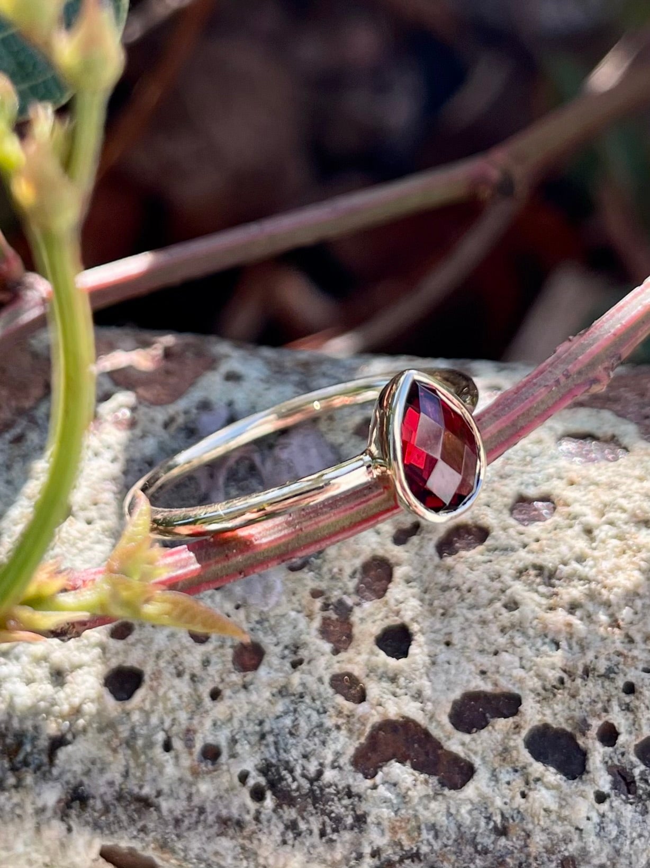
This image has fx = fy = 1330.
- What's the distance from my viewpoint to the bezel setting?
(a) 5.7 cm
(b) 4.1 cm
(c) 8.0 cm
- c
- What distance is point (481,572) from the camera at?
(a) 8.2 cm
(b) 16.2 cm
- a
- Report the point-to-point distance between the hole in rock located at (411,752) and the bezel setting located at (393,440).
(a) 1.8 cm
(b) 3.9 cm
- a
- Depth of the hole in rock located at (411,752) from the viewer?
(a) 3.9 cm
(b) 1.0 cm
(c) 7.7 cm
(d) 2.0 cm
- c
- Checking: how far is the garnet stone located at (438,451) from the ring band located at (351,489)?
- 0.6 cm
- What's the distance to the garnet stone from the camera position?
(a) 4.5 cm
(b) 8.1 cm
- b
